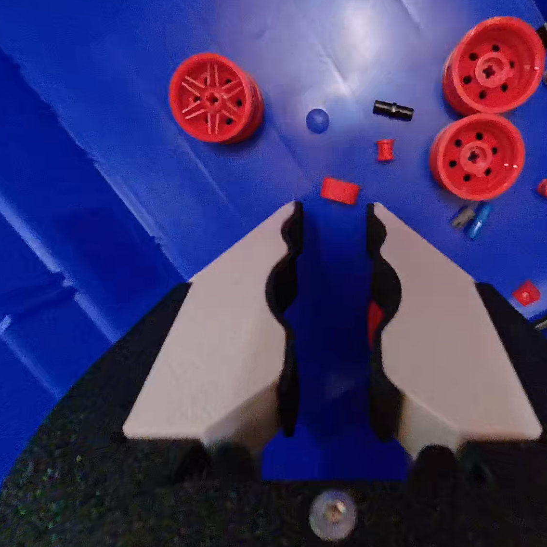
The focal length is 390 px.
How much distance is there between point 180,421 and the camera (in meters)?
0.071

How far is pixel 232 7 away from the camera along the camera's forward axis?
15.2cm

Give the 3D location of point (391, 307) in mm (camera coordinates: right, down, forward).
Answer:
(32, 9, 98)

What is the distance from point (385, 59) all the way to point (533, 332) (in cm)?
11.9

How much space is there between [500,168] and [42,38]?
194 mm

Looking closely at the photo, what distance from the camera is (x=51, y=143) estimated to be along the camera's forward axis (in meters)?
0.172

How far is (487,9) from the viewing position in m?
0.128

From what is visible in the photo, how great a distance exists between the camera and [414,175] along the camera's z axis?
6.01 inches

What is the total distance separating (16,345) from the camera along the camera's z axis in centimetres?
12.4

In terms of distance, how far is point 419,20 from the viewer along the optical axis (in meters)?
0.136

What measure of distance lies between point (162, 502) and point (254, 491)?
0.039 feet

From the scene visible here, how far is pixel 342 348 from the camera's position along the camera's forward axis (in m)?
0.184

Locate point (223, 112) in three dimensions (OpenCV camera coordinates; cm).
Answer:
(-1.7, -6.1, 14.8)

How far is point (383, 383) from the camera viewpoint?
0.071 metres

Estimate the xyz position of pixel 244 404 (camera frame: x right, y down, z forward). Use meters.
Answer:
(-0.004, 0.022, 0.071)

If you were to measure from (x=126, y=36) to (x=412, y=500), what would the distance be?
0.616ft
